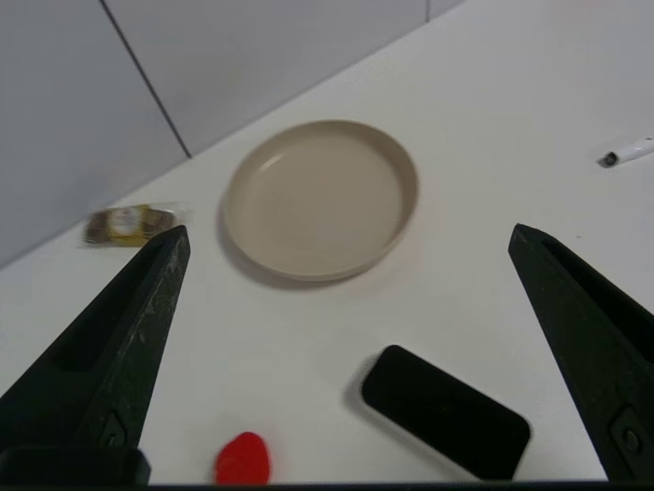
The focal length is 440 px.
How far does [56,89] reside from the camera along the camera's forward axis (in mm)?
421

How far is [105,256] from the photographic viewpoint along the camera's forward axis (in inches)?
19.62

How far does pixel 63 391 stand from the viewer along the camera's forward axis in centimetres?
6.7

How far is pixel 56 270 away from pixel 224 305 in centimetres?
22.1

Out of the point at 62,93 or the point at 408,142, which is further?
the point at 408,142

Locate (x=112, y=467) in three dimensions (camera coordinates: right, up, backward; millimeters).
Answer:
(-28, -29, -56)

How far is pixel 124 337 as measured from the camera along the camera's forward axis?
78 mm

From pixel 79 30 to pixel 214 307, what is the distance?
293 millimetres

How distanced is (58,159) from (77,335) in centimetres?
47.7

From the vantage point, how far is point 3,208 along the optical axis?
47.0 cm

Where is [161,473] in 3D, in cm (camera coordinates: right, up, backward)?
(-14.0, -19.3, -36.6)

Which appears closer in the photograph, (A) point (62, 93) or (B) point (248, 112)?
(A) point (62, 93)

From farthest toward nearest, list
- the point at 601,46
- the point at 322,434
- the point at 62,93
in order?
the point at 601,46 > the point at 62,93 > the point at 322,434

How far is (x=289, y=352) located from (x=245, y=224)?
0.156 meters

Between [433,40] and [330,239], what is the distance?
0.352m

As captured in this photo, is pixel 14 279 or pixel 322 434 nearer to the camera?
pixel 322 434

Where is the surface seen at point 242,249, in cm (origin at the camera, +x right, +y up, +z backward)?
(-8.7, -0.5, -45.3)

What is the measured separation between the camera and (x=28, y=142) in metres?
0.439

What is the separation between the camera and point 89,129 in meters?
0.468

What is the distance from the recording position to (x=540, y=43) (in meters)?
0.581

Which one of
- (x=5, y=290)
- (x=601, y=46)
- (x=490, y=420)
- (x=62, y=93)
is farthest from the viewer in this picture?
(x=601, y=46)

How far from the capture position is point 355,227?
46.8 cm

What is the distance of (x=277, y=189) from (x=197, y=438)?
27.2 cm
